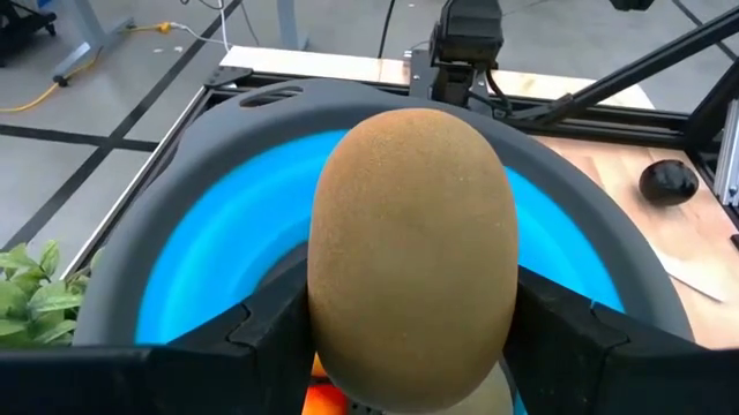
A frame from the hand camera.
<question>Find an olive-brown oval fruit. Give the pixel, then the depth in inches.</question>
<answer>(411, 219), 2.7in</answer>
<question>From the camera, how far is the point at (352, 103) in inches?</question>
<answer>7.5in</answer>
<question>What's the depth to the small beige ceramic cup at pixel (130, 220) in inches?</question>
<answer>I can't spot any small beige ceramic cup.</answer>
